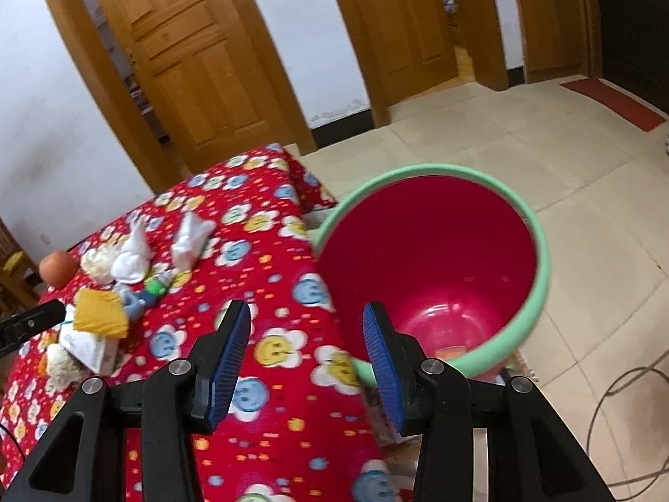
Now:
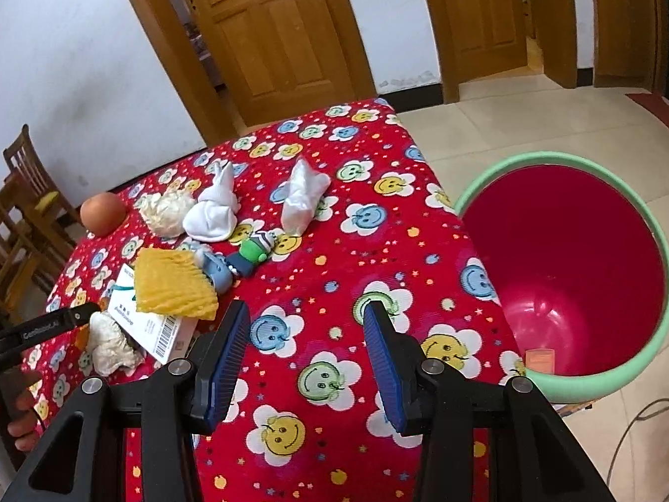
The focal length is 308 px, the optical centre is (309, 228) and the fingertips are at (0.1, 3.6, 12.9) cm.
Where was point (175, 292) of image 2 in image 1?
[99, 317]
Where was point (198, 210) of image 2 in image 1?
[121, 260]
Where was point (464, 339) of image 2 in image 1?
[292, 337]
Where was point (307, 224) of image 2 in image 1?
[193, 262]
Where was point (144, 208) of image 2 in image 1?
[84, 262]
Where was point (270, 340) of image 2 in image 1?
[164, 350]
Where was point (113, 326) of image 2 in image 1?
[63, 351]
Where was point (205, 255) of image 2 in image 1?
[125, 294]
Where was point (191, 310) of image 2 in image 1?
[108, 329]
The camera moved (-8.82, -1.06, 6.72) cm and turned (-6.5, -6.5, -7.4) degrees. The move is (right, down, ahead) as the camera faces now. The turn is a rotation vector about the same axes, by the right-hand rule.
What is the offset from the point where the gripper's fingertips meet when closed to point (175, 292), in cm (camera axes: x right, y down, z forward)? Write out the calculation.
Match in image 1: (99, 317)
Lens distortion: too large to triangulate
Depth by eye ≈ 19.0 cm
Right of the camera ≈ -9.0 cm
Down from the camera ≈ 4.3 cm
Offset = (right, down, depth) - fingertips = (-9.0, 4.3, 19.0) - (0.1, 3.6, 12.9) = (-9.1, 0.7, 6.1) cm
Would closing now pinch that exact spot? no
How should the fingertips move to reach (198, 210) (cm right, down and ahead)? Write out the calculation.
Match in image 1: (121, 260)
Lens distortion: too large to triangulate
Depth by eye ≈ 28.8 cm
Right of the camera ≈ -10.9 cm
Down from the camera ≈ -1.7 cm
Offset = (right, down, depth) - fingertips = (-10.9, -1.7, 28.8) - (0.1, 3.6, 12.9) = (-11.0, -5.3, 15.9) cm
Would closing now pinch that exact spot? no
